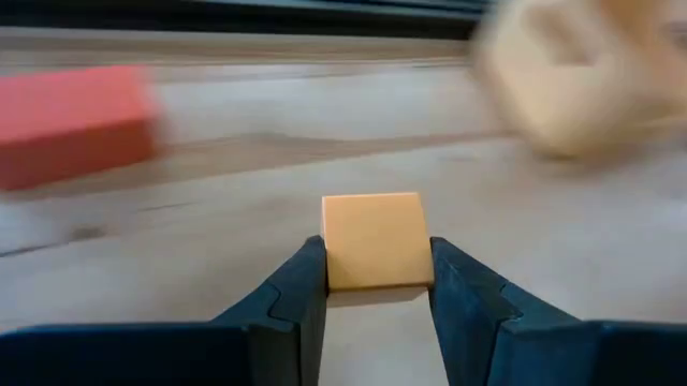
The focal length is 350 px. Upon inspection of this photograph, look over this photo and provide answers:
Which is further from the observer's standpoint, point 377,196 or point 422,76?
point 422,76

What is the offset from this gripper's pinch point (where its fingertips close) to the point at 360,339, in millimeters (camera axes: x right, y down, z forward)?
(-4, 44, 44)

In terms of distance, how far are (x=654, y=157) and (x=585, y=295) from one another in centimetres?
19.3

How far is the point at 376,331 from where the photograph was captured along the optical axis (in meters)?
0.16

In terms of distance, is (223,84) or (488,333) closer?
(488,333)

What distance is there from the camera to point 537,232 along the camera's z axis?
21.9cm

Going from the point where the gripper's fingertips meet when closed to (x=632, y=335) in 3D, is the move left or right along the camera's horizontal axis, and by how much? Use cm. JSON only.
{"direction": "right", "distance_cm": 2.1}

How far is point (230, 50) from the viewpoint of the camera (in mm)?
205

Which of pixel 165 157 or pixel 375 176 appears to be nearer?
pixel 165 157

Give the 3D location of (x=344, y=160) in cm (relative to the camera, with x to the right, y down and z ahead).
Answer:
(-0.1, -2.0, 19.6)

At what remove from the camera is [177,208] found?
15.4 cm

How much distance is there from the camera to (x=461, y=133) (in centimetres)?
23.9

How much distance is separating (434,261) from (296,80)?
0.511ft

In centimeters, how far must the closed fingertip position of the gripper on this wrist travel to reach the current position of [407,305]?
7.0

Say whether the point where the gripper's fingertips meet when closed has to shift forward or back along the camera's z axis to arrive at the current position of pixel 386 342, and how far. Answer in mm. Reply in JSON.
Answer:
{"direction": "forward", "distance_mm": 47}

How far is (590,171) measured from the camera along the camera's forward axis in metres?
0.27

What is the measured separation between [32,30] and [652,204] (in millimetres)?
422

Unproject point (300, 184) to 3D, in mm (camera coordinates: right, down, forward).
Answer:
(-23, -6, 179)

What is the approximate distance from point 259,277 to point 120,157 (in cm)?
7.8

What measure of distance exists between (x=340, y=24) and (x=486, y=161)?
0.14 meters

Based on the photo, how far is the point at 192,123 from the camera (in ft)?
0.57

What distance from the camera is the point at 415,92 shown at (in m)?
0.24

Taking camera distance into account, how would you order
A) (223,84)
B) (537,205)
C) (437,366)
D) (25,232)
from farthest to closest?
1. (537,205)
2. (223,84)
3. (437,366)
4. (25,232)

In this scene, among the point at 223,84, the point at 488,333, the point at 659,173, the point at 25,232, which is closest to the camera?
the point at 488,333

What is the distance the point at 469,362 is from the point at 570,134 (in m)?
0.21

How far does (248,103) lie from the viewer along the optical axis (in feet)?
0.63

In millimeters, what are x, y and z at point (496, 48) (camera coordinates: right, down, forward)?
(111, -109, 255)
